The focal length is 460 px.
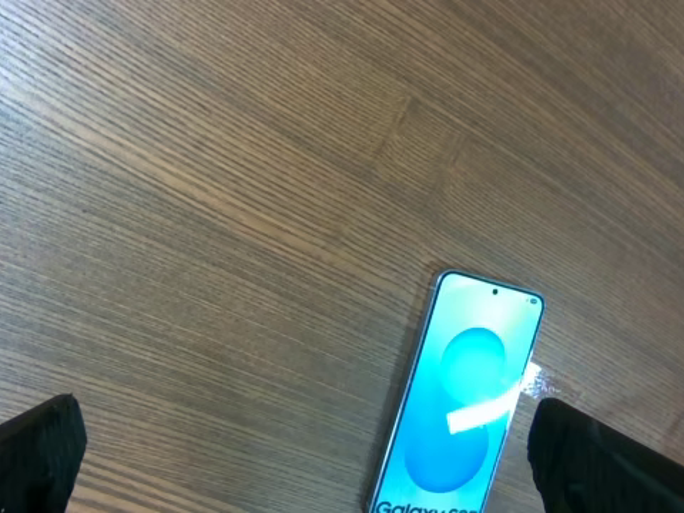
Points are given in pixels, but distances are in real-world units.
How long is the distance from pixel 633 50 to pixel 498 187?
121 millimetres

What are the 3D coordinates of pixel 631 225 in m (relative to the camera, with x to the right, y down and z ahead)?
(0.178, -0.019, 0.294)

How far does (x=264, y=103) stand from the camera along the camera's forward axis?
0.211m

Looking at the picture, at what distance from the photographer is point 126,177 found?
19.4 centimetres

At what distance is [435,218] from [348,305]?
2.56 inches

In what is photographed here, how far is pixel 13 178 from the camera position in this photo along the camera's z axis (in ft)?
0.590

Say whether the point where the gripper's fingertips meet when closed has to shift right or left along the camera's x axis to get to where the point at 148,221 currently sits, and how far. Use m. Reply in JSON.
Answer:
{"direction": "left", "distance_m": 0.079}

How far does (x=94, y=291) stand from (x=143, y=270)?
2.2 centimetres

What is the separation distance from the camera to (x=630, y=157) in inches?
11.31

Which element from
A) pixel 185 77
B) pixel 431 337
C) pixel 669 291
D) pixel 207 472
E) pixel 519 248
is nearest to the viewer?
pixel 185 77

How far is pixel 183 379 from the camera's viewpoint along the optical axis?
0.694 feet

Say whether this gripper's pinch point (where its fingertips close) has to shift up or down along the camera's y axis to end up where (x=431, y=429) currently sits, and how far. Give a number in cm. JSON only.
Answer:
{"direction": "down", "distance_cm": 5.9}

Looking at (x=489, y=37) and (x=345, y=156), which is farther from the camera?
(x=489, y=37)

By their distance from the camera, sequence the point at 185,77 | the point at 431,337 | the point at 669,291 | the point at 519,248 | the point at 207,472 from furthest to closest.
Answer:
1. the point at 669,291
2. the point at 519,248
3. the point at 431,337
4. the point at 207,472
5. the point at 185,77

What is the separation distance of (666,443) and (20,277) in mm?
400

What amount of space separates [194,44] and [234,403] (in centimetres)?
16.6

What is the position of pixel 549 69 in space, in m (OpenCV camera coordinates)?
(0.114, -0.104, 0.261)

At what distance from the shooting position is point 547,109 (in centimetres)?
26.4

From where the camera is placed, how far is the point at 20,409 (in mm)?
190

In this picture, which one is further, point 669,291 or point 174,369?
point 669,291

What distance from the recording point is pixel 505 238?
263 mm

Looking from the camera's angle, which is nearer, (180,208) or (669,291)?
(180,208)

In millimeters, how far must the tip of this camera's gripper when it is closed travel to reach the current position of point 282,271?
132

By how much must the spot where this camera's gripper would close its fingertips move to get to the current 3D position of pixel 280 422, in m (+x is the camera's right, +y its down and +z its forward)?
(-0.025, 0.049, 0.135)

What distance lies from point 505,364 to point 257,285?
145 mm

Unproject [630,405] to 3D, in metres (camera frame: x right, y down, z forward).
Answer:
(0.187, 0.097, 0.310)

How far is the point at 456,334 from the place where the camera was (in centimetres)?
25.0
